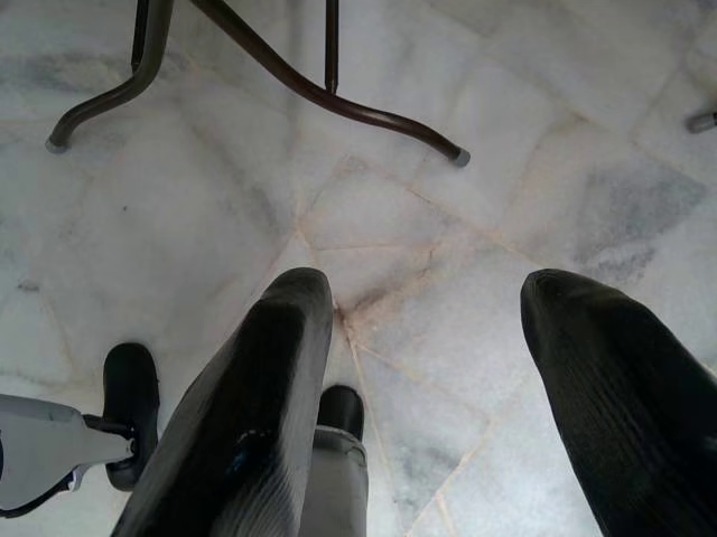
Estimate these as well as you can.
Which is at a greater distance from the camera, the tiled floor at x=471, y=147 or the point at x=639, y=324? The tiled floor at x=471, y=147.
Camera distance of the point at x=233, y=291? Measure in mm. 671 mm.
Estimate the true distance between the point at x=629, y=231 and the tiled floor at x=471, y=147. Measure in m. 0.270 m.
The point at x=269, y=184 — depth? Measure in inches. 27.6 in.
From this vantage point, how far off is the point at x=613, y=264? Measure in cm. 67.8 cm.
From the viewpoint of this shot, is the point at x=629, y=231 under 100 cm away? Yes.
